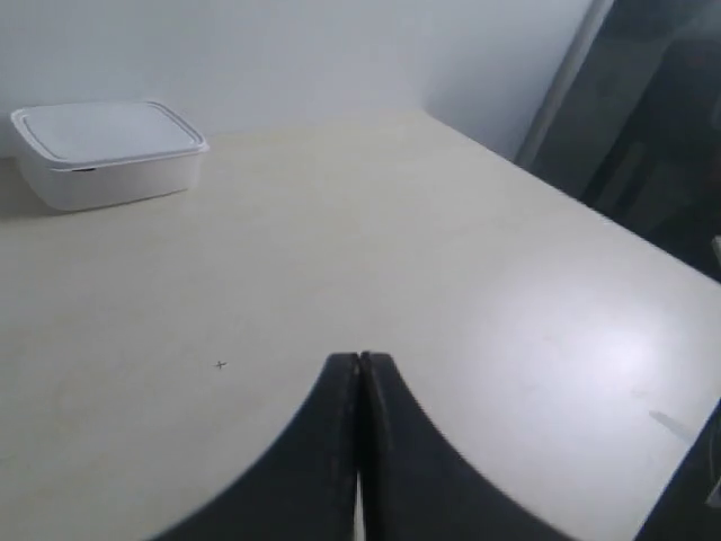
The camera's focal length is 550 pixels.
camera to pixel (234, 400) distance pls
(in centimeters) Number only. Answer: 44.9
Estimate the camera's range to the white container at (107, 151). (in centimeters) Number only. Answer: 58.3
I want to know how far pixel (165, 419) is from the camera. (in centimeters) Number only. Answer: 42.0
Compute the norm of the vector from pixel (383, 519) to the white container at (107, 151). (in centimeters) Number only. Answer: 59.6
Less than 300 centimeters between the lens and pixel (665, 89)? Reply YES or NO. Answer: YES.
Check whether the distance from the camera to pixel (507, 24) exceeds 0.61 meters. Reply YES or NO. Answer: YES.
